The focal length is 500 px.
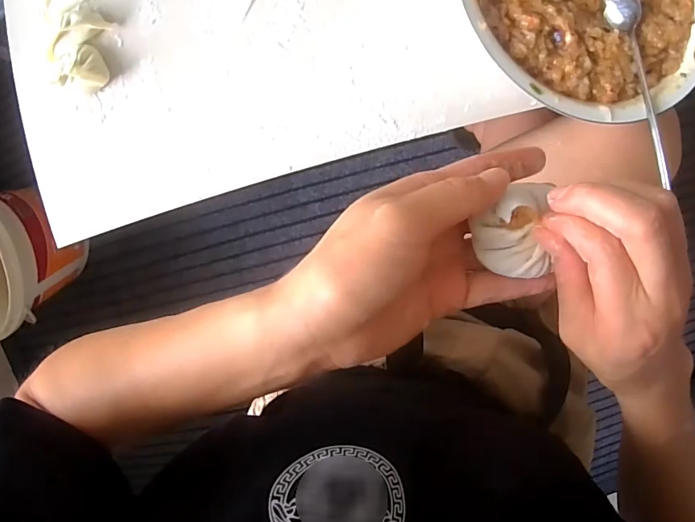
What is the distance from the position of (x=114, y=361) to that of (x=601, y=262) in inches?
9.81

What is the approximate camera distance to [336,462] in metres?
0.218

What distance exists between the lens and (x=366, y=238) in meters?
0.196

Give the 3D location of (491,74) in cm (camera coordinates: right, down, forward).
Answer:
(11.5, -15.0, 37.0)

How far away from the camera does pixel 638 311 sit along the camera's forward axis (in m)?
0.185

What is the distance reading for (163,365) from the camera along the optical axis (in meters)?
0.234

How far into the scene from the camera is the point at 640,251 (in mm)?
177

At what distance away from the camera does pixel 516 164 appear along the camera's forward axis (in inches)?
9.44

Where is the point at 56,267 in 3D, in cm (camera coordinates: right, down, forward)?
(-63.6, 2.2, 95.1)

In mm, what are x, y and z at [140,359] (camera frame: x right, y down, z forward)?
(-109, 52, 242)

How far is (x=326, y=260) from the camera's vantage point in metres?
0.200

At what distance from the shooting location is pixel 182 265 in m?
1.147

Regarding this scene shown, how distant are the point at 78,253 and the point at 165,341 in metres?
0.965

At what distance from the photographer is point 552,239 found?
21.6 cm
